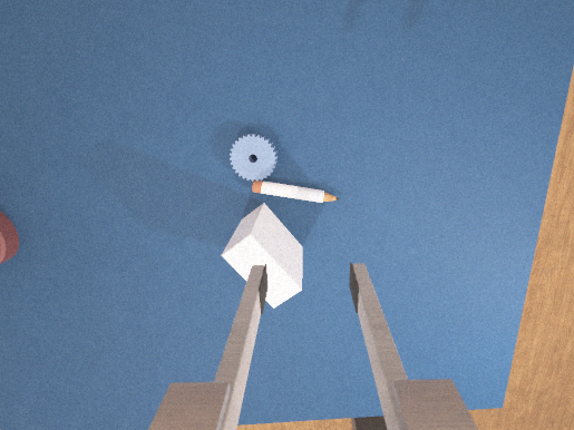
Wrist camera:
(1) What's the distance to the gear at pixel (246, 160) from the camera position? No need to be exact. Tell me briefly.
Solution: I'd estimate 12 inches.
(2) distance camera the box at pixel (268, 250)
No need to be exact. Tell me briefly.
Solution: It's about 11 inches away.
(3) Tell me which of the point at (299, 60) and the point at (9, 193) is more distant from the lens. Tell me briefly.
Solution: The point at (9, 193) is the farther one.
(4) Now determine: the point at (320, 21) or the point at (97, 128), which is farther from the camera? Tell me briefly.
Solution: The point at (97, 128) is the more distant one.
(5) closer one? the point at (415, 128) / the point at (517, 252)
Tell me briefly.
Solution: The point at (415, 128).
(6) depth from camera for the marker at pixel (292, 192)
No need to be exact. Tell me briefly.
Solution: Maybe 13 inches.
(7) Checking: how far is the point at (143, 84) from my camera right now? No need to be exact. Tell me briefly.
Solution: Somewhere near 12 inches.
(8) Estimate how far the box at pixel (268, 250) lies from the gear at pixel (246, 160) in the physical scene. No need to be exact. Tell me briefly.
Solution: approx 4 inches
